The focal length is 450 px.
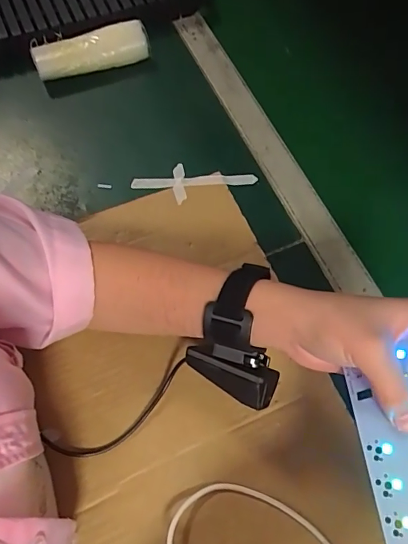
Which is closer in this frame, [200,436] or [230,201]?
[200,436]

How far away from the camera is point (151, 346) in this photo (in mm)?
410

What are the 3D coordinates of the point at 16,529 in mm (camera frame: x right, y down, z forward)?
(-98, 135, 237)

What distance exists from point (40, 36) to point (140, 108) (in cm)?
14.5

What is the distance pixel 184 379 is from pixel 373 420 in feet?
0.553

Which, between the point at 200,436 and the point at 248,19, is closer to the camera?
the point at 200,436

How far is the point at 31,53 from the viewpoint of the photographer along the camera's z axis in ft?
1.668

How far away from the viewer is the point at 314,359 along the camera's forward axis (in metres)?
0.292

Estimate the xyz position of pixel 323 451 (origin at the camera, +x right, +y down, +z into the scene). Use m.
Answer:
(0.100, 0.150, 0.374)

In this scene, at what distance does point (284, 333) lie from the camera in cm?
29.5

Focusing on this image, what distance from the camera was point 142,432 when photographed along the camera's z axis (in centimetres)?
37.8

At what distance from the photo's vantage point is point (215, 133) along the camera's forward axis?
1.645 feet

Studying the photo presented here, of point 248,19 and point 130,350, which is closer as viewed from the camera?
point 130,350

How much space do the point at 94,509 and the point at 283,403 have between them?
0.174 metres

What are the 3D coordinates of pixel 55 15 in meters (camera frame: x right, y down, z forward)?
(-0.175, -0.302, 0.523)

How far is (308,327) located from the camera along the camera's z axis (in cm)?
27.7

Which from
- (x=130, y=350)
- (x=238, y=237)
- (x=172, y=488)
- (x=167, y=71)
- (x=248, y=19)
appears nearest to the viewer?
(x=172, y=488)

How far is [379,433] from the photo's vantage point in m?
0.270

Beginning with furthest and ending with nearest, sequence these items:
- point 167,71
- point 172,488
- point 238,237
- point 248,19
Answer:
point 248,19, point 167,71, point 238,237, point 172,488

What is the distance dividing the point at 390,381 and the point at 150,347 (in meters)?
0.221

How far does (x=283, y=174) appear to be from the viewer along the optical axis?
19.32 inches

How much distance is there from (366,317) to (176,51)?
1.428 ft
